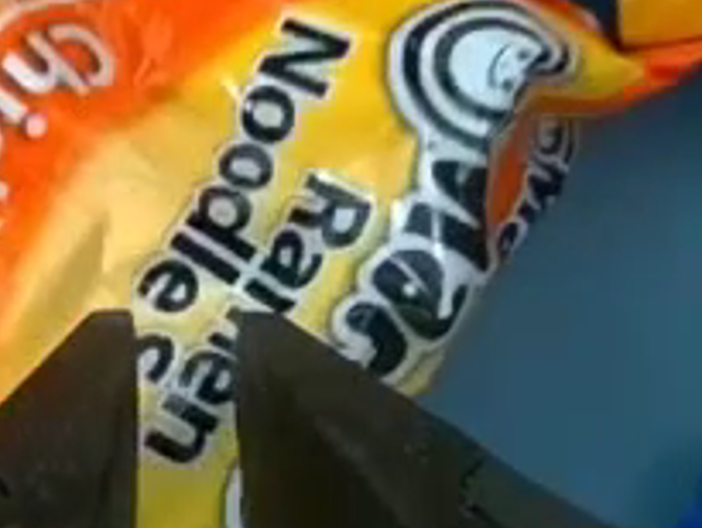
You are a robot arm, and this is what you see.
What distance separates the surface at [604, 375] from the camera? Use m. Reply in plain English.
Maybe 0.163 metres.
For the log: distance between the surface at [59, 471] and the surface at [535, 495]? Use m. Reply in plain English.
0.030 metres or so.
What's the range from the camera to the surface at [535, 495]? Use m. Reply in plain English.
Maybe 0.075 metres.
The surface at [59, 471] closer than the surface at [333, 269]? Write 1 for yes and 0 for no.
1
